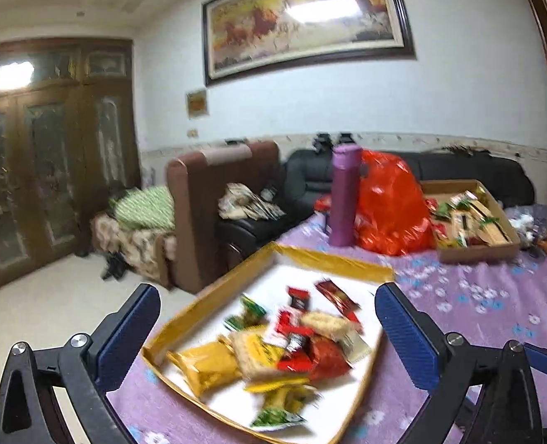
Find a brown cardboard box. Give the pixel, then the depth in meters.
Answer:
[482, 251], 0.378 meters

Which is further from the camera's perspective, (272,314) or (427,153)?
(427,153)

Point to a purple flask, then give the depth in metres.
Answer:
(343,196), 0.525 metres

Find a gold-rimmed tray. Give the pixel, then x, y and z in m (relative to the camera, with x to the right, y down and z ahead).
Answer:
(313, 259), at (0.071, 0.068, 0.451)

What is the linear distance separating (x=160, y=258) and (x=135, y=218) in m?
0.411

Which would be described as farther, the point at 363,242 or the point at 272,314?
the point at 363,242

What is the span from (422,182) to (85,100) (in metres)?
3.331

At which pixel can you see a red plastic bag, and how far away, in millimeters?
(391, 208), 499 millimeters

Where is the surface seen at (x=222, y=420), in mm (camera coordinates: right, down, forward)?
(-42, 170, 166)

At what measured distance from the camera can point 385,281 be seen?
0.388 meters

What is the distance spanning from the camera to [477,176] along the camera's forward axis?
1.203 metres

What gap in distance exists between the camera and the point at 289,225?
165.0 centimetres

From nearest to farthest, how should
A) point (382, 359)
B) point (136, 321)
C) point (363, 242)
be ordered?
point (136, 321)
point (382, 359)
point (363, 242)

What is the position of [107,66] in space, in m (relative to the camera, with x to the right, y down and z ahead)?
(-2.127, -1.963, 2.295)

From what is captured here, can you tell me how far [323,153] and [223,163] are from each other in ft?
2.376

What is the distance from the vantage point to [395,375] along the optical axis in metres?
0.232

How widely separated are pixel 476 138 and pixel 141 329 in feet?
6.573

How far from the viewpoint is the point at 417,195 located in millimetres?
483

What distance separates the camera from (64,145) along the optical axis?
2.039 meters

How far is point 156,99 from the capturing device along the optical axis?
266.3cm

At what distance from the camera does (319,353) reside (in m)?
0.246

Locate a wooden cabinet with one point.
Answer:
(31, 154)
